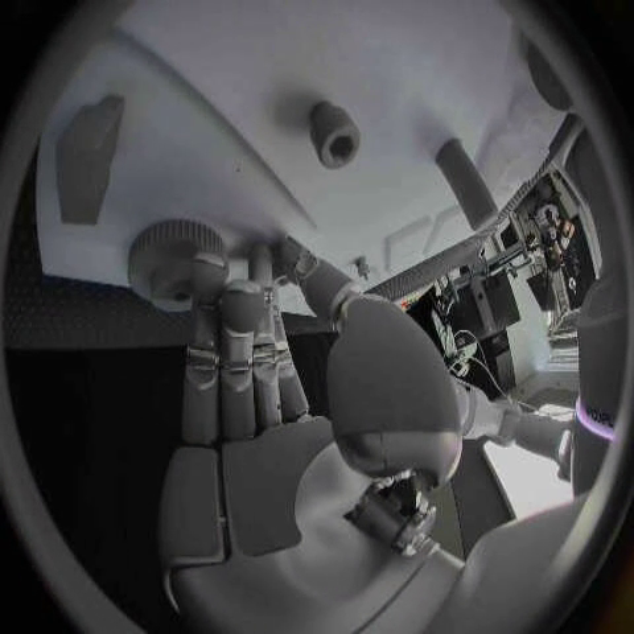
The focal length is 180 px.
Depth to the spot at pixel [329, 184], please. I need it in cm. Round it.
7 centimeters
Tell me the distance from the viewpoint to the spot at pixel [316, 132]. I need it in cm. Round it.
4 centimeters
What distance is the spot at pixel [181, 238] from the camera at (cm)? Round it.
7 centimeters
In this picture, how far from the camera is the spot at pixel [237, 182] (cm)? Round it.
7 centimeters
What is the distance between the camera and the spot at pixel [267, 196] (cm)? Round it.
8 centimeters
Any idea how far the spot at pixel [267, 196] is from the spot at pixel [237, 182] (cm)? Round it.
2 centimeters
Distance of the spot at pixel [254, 218] from the lens (cm)? Round it.
9 centimeters
